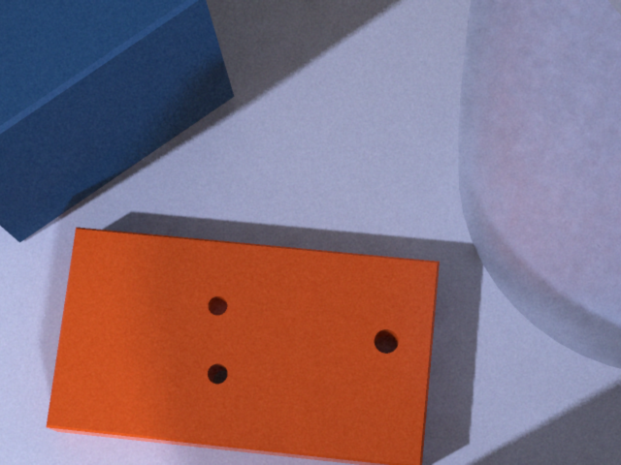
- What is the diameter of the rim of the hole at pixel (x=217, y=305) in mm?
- 4 millimeters.
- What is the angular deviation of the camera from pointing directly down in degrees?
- 14°.
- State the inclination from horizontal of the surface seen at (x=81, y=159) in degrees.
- 90°.
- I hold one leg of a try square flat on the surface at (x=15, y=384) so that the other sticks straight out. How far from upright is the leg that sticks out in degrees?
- 0°.
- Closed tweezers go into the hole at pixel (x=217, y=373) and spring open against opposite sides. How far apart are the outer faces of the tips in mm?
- 4 millimeters.
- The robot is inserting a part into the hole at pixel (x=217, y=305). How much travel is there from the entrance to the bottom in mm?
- 4 millimeters.
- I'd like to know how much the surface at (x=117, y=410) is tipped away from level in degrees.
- 0°.
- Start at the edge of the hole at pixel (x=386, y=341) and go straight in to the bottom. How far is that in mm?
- 9 millimeters.
